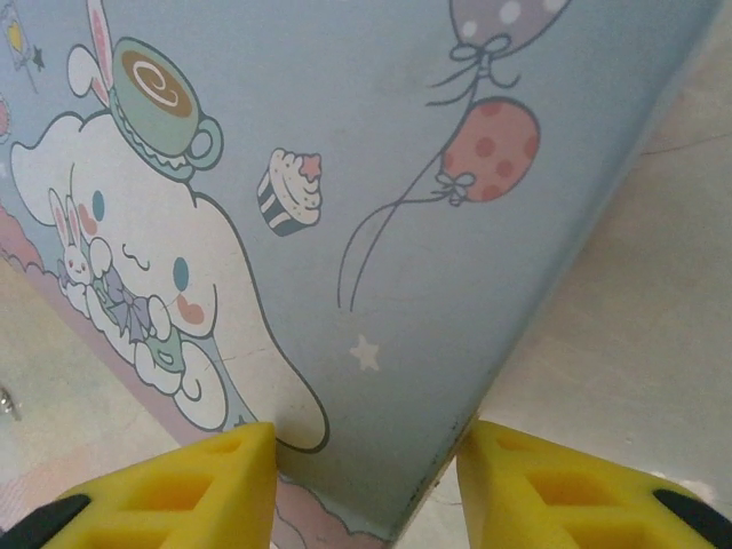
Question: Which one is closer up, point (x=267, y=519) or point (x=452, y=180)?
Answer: Point (x=452, y=180)

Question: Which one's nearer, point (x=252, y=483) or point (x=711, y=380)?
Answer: Point (x=252, y=483)

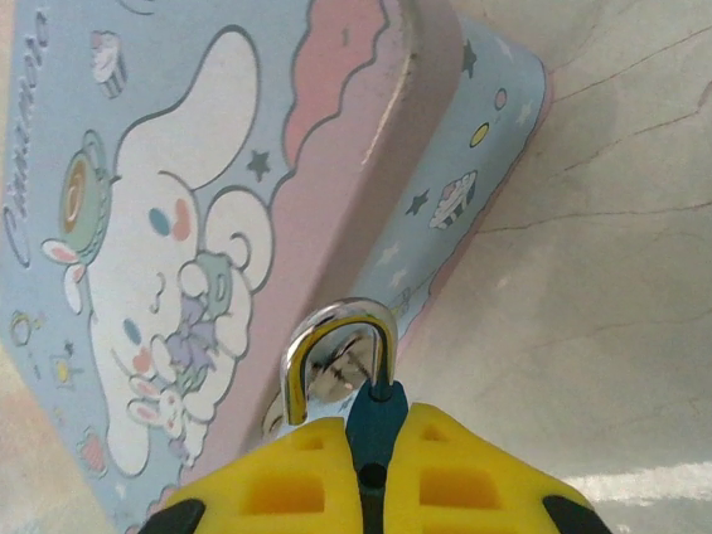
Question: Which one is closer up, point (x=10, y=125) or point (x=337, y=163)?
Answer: Point (x=337, y=163)

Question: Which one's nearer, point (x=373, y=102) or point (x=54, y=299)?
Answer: Point (x=373, y=102)

